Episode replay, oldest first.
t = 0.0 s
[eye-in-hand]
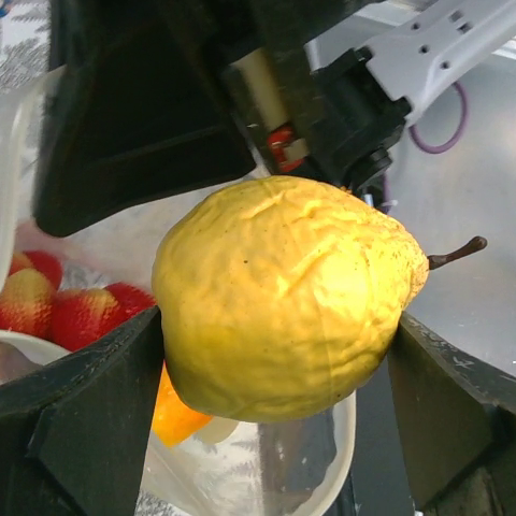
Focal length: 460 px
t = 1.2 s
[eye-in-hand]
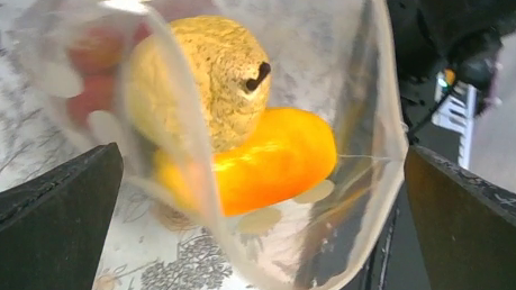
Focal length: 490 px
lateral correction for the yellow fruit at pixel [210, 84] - Left.
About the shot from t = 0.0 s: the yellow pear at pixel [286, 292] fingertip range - 0.041 meters.
